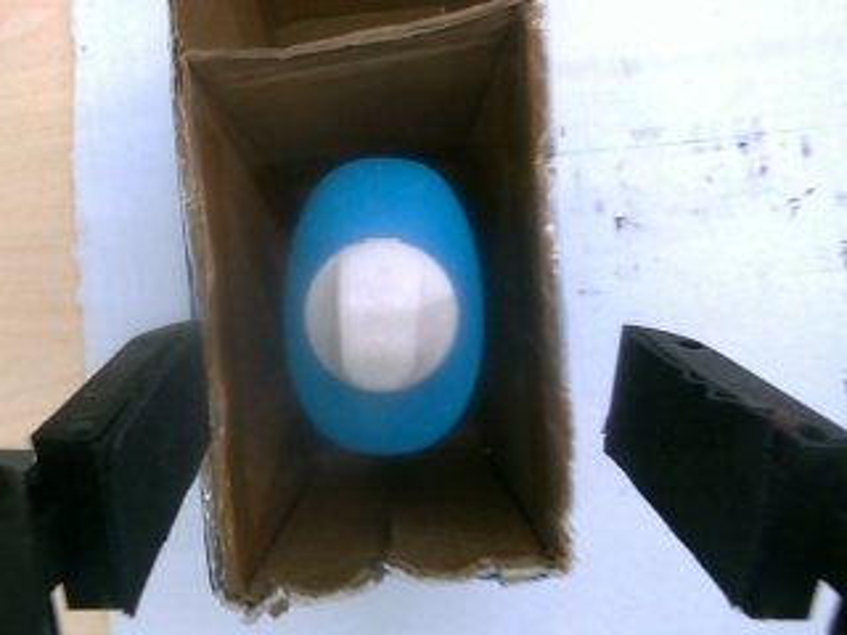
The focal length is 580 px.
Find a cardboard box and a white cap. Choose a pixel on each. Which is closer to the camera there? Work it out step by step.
Cardboard box: at (326, 83), depth ≈ 17.8 cm
White cap: at (382, 302), depth ≈ 11.8 cm
Depths: 11.8 < 17.8
Answer: white cap
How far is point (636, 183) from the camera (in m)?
0.306
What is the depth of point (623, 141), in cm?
30.7
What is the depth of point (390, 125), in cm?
22.1
